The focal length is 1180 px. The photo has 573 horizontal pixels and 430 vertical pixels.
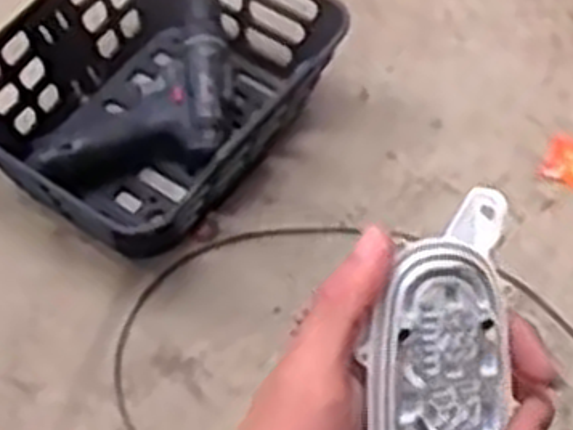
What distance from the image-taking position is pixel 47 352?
3.426 ft

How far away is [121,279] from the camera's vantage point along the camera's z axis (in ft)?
3.552

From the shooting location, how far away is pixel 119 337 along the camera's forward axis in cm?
105.0

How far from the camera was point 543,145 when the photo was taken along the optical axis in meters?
1.174

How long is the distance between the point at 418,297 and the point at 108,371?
0.669 m

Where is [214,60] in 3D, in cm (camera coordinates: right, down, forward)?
(-7.0, -14.8, 114.9)

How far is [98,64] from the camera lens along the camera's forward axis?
1.194 m

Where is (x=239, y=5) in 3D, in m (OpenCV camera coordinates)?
(-0.046, -0.206, 1.189)

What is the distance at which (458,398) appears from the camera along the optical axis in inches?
16.26

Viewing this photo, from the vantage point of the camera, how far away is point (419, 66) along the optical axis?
1231mm

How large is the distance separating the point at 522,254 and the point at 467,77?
0.652 ft

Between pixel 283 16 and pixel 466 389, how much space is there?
810mm

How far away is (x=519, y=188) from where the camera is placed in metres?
1.152

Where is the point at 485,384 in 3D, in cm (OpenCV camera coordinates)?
(7.0, 5.9, 41.5)

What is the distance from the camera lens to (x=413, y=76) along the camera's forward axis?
121.8 centimetres

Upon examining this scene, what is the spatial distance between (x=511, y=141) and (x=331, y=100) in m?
0.179

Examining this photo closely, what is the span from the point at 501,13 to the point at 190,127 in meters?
0.374
